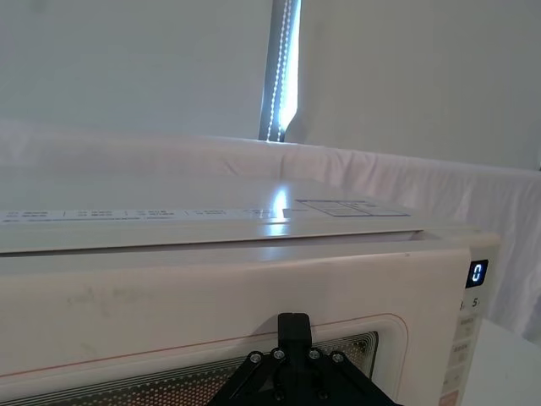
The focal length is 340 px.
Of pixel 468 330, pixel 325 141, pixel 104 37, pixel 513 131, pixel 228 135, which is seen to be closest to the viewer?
pixel 468 330

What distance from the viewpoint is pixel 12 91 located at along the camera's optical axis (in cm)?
54.6

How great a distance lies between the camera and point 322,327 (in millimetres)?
185

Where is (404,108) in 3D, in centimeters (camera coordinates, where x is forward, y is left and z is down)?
(87.2, -34.3, -24.6)

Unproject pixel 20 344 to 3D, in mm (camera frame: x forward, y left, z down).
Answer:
(145, 110, 62)

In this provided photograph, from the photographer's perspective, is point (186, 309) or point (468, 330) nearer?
point (186, 309)

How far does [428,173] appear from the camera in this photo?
2.410 ft

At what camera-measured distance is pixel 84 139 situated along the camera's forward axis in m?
0.409

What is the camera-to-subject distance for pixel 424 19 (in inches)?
32.40

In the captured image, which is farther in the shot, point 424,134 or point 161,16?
point 424,134

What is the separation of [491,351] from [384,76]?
632 millimetres

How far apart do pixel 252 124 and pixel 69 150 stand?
1.384ft

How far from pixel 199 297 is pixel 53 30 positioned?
615 millimetres

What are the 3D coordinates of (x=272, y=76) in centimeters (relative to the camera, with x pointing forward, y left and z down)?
(74.9, 0.2, -28.3)

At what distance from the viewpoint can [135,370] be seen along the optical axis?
0.160 metres

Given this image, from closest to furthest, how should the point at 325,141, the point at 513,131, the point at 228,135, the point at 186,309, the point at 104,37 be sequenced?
the point at 186,309, the point at 104,37, the point at 228,135, the point at 325,141, the point at 513,131

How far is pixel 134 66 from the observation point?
24.69 inches

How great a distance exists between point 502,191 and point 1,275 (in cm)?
105.2

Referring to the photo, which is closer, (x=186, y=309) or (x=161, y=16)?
(x=186, y=309)

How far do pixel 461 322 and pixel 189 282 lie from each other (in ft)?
0.813

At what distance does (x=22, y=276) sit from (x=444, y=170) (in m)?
0.798

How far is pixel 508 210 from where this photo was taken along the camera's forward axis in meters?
0.933

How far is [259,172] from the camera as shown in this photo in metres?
0.528
